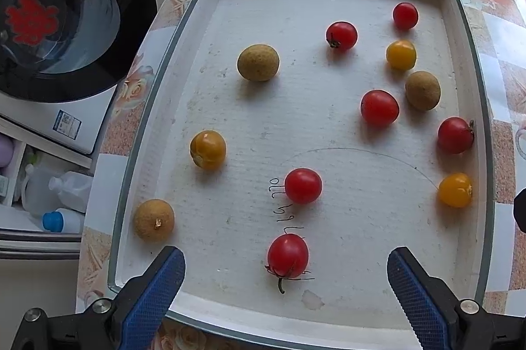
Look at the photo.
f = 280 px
If I'm looking through this camera, how far away is the red cherry tomato at (303, 183)?
Options: 0.146 m | 0.071 m
Answer:
0.146 m
Set the gripper width for the red cherry tomato at (303, 183): how wide is it?
Options: 0.020 m | 0.038 m
Answer:
0.020 m
What is the depth value of the yellow tomato at (454, 189)?
Options: 0.087 m | 0.137 m
Answer:
0.137 m
